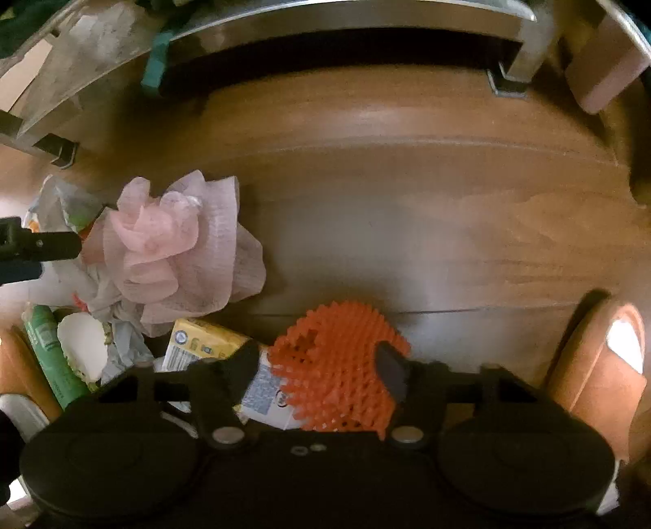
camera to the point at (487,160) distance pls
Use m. 0.22m
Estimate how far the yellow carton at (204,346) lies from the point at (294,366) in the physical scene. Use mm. 68mm
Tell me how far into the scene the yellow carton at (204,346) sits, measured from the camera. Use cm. 18cm
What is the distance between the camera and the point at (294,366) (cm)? 16cm
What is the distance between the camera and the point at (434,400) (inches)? 3in
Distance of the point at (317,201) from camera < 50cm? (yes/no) yes
